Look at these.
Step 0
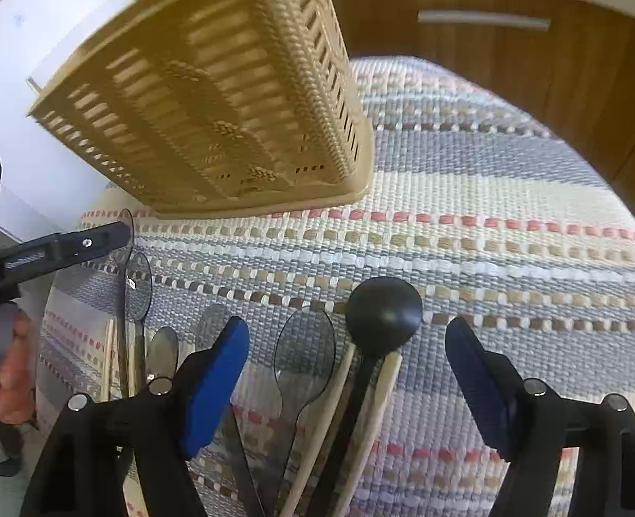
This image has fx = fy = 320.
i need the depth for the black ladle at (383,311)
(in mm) Looks like 150 millimeters.
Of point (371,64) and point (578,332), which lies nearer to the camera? Pretty sure it's point (578,332).
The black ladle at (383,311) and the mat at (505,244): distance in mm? Close to 77 millimeters.
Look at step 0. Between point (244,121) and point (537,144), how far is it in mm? ~178 millimeters
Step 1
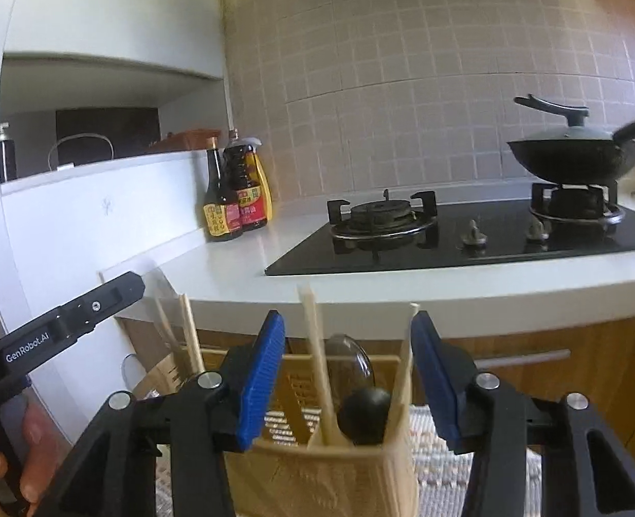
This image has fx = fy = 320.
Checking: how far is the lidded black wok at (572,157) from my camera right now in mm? Roughly 377 millimeters from the viewpoint.
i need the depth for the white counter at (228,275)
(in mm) I'd say 514 millimeters.
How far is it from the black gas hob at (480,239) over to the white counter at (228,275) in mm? About 396 millimeters, straight-line.
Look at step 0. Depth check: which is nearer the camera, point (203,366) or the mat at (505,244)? Point (203,366).
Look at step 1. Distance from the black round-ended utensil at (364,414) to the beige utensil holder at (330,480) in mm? Looks like 43 millimeters.
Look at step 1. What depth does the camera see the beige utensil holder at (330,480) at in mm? The beige utensil holder at (330,480) sits about 136 millimeters away.
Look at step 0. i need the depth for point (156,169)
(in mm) It's 165 millimeters away.
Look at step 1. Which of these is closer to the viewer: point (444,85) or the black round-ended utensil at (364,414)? I'd say the black round-ended utensil at (364,414).
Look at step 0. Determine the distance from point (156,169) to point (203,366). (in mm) Somewhere around 128 millimeters.
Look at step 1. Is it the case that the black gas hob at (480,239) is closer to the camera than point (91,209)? Yes
